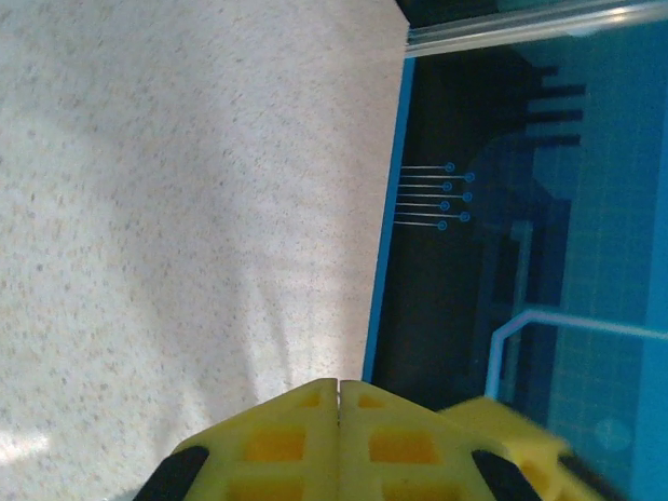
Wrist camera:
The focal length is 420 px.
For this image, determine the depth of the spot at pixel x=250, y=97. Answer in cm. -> 45.0 cm
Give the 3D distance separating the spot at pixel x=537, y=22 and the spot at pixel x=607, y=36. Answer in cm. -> 11.1 cm
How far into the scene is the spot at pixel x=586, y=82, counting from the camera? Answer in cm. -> 68.8 cm
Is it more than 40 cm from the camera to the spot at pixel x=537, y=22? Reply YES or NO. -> YES
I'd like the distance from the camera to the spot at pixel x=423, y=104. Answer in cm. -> 83.3 cm
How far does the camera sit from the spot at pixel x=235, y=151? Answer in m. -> 0.439 m
